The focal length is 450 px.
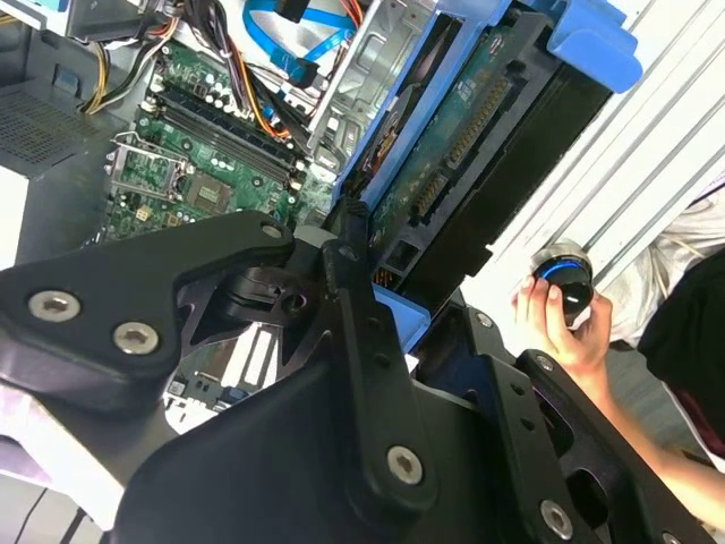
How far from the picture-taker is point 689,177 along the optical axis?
0.453 m

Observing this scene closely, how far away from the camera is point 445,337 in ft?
0.412

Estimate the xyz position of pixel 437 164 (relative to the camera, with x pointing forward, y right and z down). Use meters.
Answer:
(0.111, 0.019, -0.026)

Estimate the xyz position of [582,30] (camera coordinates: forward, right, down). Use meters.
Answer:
(0.088, 0.044, -0.047)

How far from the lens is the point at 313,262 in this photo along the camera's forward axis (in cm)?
11.5

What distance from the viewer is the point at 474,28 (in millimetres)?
115

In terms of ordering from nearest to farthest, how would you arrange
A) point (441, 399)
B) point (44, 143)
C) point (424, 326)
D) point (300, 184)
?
point (441, 399)
point (424, 326)
point (44, 143)
point (300, 184)

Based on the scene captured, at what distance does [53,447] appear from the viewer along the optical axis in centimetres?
6.2

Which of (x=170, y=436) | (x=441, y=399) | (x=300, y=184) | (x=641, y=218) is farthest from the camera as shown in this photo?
(x=641, y=218)

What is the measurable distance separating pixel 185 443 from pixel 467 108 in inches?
3.61

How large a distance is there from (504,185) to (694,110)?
44.2 centimetres

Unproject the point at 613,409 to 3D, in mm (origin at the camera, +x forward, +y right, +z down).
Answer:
(599, 341, 188)

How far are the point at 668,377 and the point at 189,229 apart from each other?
0.985 metres

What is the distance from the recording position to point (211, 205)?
0.467 meters

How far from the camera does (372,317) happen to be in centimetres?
9.1

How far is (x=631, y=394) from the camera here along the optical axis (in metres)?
1.891

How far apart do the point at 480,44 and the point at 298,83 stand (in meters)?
0.135

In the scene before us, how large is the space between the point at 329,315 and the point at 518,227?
43.9cm

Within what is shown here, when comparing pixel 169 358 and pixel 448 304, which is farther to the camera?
pixel 448 304

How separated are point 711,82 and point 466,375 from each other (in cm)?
46.8

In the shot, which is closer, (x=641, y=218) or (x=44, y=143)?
(x=44, y=143)

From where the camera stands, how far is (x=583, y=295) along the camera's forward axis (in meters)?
0.473

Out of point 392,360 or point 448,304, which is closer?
point 392,360
